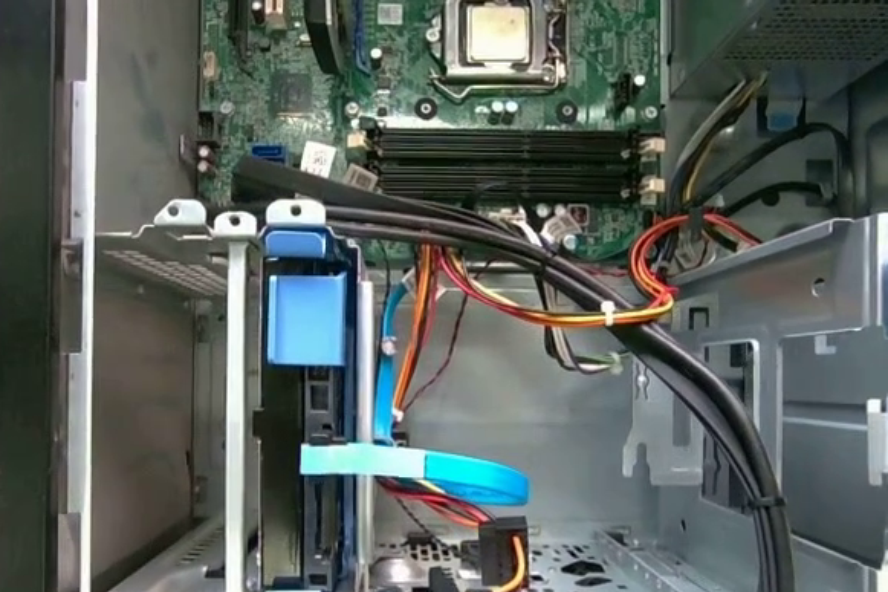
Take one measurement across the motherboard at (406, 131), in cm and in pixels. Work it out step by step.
True size ≈ 24.4 cm
Opposite edges: (199, 131), (659, 131)
Size in the image = 659 - 199 = 460 px
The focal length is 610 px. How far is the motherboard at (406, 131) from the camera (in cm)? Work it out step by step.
Distance from the camera = focal length · true size / size in the image = 610 · 24.4 / 460 = 32.4 cm
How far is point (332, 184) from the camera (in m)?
0.248
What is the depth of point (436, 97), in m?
0.321
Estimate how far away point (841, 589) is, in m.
0.187
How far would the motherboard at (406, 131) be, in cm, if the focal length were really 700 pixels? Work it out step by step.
Distance from the camera = focal length · true size / size in the image = 700 · 24.4 / 460 = 37.1 cm
